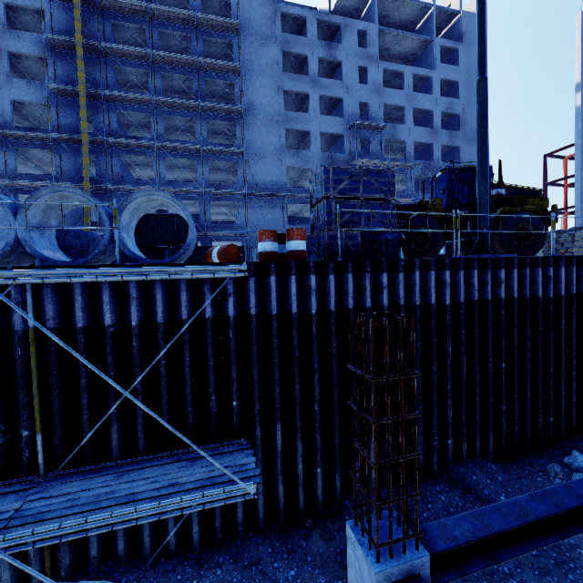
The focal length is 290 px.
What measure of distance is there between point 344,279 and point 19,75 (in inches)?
1582

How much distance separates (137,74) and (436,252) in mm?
33331

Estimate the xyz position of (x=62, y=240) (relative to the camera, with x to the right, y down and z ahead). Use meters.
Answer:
(-6.65, -1.47, 8.46)

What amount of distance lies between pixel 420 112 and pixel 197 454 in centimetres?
4446

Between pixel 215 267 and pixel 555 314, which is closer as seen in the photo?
pixel 215 267

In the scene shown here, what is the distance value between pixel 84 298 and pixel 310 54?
36869mm

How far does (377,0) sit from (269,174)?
84.4 feet

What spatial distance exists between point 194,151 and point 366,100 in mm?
20483

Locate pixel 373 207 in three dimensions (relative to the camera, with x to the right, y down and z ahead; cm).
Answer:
(243, -248, 859)

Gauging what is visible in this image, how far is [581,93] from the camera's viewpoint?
3678 centimetres

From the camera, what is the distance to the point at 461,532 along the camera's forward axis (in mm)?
3264

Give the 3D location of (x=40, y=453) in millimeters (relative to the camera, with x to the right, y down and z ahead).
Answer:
(-4856, 3129, 5641)

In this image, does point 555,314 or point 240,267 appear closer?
point 240,267

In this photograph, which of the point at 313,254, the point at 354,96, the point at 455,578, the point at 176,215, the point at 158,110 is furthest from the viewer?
the point at 354,96

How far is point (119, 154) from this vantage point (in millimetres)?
27031

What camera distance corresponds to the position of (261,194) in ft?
97.3

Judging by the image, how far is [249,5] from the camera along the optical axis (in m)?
29.7

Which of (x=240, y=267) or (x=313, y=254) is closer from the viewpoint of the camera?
(x=240, y=267)

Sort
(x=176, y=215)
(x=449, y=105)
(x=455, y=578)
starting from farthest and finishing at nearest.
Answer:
(x=449, y=105) → (x=176, y=215) → (x=455, y=578)

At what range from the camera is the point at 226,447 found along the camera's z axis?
6.48 metres

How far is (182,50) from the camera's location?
3089 centimetres

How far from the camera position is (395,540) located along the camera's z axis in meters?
2.80

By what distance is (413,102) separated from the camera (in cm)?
3500
